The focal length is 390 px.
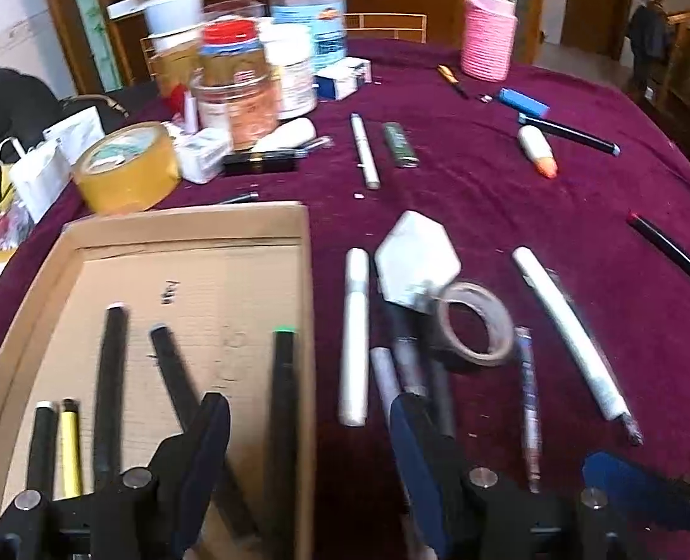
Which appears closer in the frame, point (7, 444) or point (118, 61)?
point (7, 444)

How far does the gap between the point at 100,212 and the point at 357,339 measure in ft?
0.900

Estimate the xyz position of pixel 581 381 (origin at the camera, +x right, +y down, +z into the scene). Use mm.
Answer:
(156, 64, 215)

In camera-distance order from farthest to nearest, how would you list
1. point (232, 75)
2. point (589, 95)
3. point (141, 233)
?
point (589, 95)
point (232, 75)
point (141, 233)

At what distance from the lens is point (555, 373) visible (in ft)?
0.720

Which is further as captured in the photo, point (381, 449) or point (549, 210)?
point (549, 210)

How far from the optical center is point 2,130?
0.800 metres

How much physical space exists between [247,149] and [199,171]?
0.058m

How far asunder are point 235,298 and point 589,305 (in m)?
0.261

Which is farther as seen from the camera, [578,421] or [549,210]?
[549,210]

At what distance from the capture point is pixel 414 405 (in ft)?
0.354

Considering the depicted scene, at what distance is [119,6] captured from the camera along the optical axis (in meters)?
0.941

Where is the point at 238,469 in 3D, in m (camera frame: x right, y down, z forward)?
(-0.054, 0.098, 0.179)

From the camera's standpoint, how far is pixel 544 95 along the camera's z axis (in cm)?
51.8

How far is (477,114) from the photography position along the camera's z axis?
452mm

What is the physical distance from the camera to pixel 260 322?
24.3 cm

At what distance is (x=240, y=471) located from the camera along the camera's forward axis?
0.178 metres

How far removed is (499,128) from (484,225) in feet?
0.650

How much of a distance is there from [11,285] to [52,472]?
0.684 feet

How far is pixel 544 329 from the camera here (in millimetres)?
241

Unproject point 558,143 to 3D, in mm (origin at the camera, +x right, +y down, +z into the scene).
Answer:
(271, -173, 417)

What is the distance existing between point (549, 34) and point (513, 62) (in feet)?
14.510

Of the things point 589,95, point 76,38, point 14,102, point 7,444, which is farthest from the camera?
point 76,38
